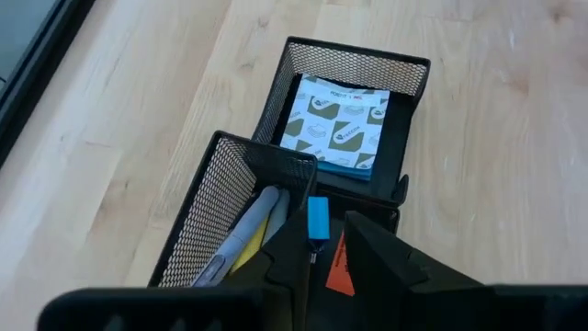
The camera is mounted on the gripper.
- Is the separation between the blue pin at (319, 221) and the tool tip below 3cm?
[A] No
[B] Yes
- [B] Yes
